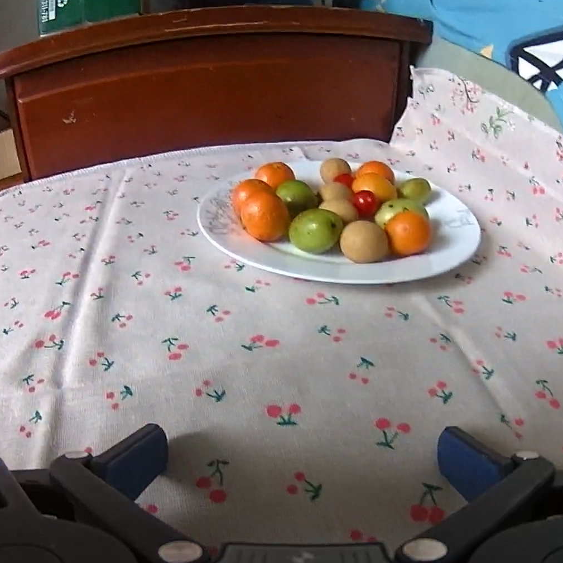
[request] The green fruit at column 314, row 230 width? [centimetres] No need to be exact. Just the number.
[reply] 3
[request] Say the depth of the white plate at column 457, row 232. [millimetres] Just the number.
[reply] 270
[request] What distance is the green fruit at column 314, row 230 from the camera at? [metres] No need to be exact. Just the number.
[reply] 0.24
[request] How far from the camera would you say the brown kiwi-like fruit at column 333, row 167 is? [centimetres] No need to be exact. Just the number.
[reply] 33
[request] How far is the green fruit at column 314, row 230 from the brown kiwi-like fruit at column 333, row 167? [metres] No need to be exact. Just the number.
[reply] 0.12
